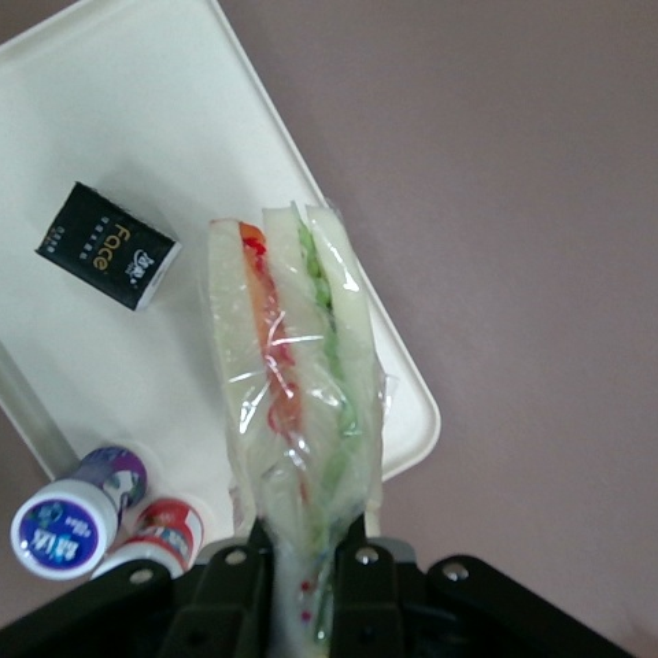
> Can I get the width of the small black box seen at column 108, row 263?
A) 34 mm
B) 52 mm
B)
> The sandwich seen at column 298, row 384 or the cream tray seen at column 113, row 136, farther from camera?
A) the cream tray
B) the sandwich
A)
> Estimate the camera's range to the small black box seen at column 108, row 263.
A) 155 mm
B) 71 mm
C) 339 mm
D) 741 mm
C)
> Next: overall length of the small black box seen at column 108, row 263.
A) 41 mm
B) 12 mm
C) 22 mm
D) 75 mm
D)
